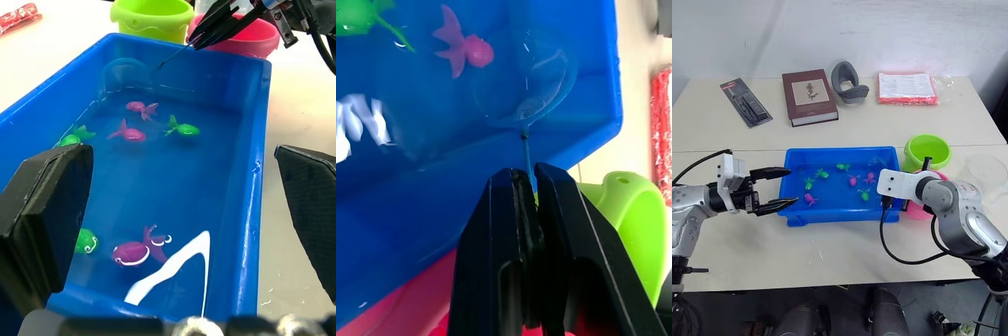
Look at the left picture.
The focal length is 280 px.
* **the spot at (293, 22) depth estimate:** 26.0 cm
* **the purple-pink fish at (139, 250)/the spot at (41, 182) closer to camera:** The spot at (41, 182)
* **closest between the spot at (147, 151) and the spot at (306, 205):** The spot at (306, 205)
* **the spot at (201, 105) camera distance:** 33.2 cm
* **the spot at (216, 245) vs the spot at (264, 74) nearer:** The spot at (216, 245)
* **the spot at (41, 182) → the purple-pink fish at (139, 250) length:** 13.8 cm
